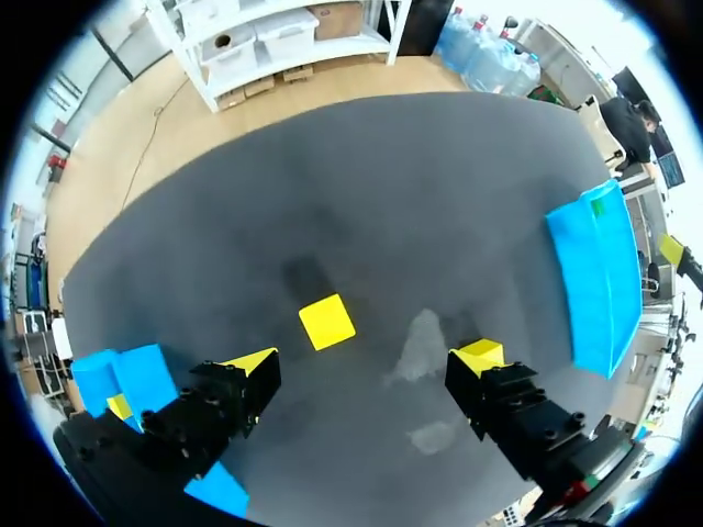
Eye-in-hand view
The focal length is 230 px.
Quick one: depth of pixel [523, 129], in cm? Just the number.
22.8
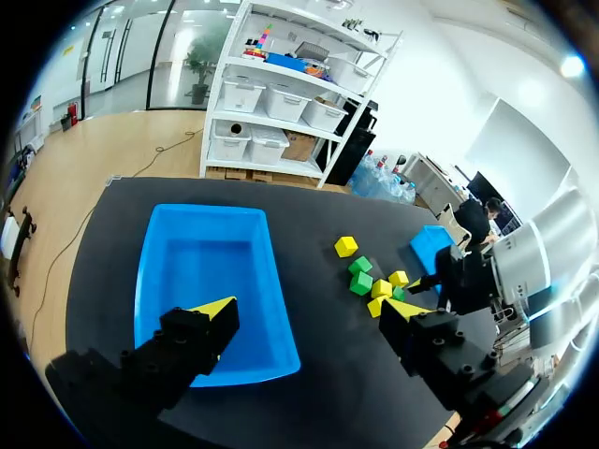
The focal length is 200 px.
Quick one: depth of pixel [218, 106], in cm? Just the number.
113.3
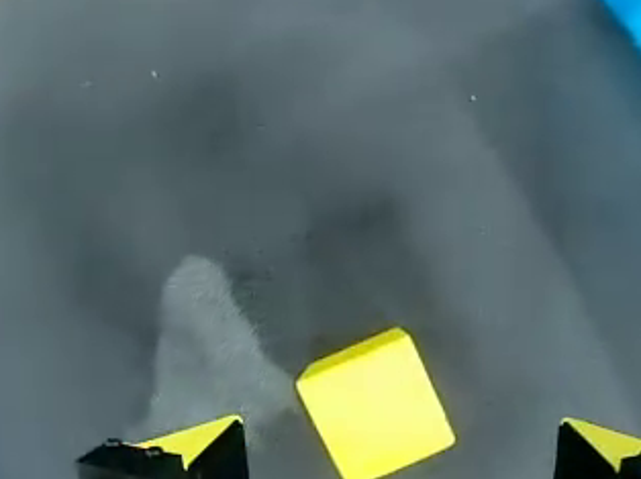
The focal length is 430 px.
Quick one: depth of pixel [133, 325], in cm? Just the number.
13.7
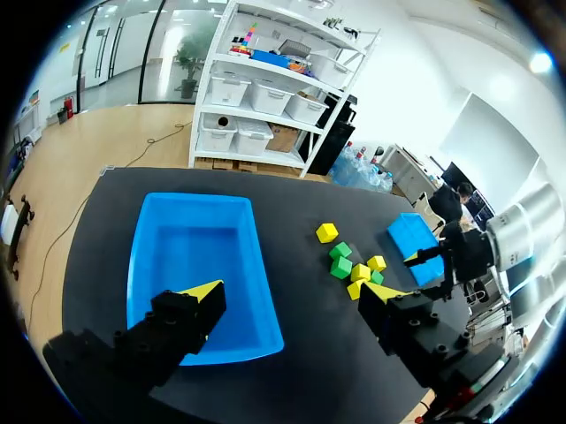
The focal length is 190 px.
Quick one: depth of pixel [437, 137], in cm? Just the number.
234.8
